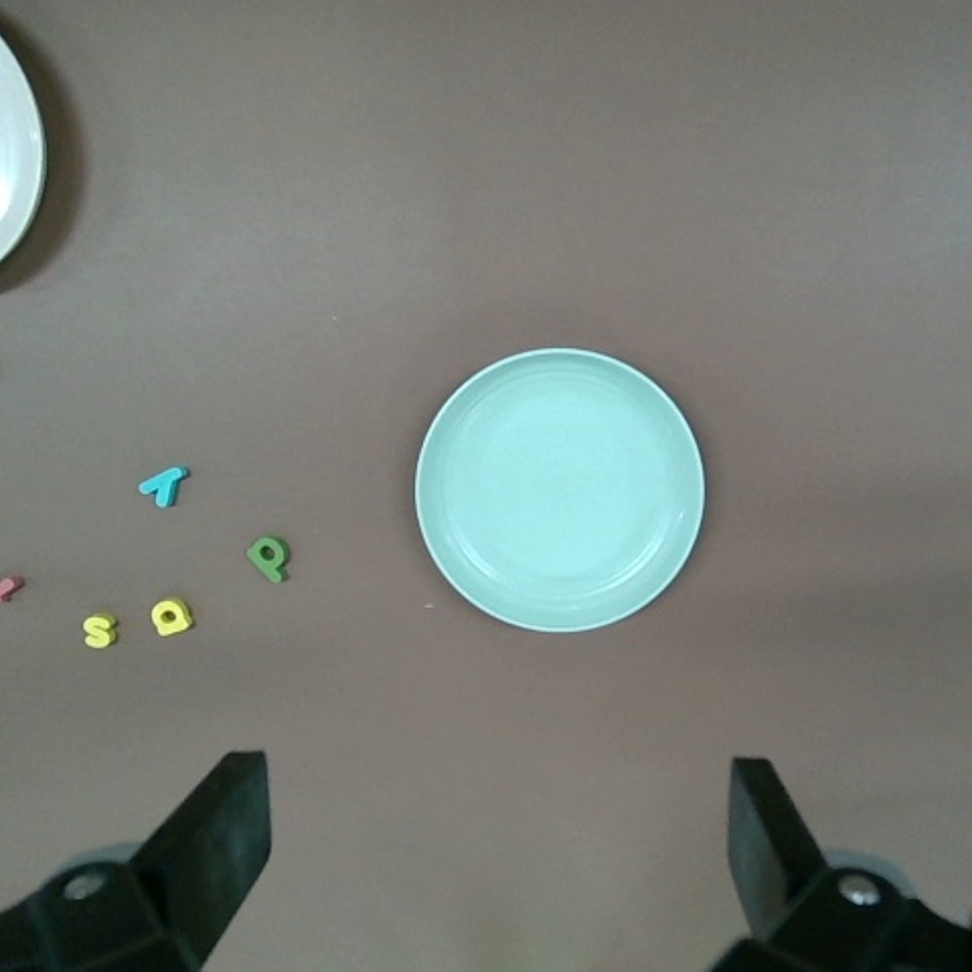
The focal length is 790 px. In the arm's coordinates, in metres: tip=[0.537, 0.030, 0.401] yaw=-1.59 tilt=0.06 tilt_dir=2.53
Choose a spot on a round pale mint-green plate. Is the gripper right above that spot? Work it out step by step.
Round pale mint-green plate: pixel (559, 464)
Where the gripper would land: (555, 481)
Error right in the picture ≈ 0.003 m
Error up in the picture ≈ 0.012 m
Picture right, in the arm's axes = (cos(yaw), sin(yaw)) = (cos(-1.59), sin(-1.59)) = (-0.019, -1.000)
Picture up, in the arm's axes = (-sin(yaw), cos(yaw)) = (1.000, -0.019)
Move = error right × picture right + error up × picture up = 0.003 × (-0.019, -1.000) + 0.012 × (1.000, -0.019) = (0.012, -0.003) m
Target = tip + move = (0.537, 0.030) + (0.012, -0.003) = (0.549, 0.027) m
Length of the move = √(0.012² + (-0.003)²) = 0.012 m
Lined up (within 0.02 m)? 0.012 < 0.02, so yes
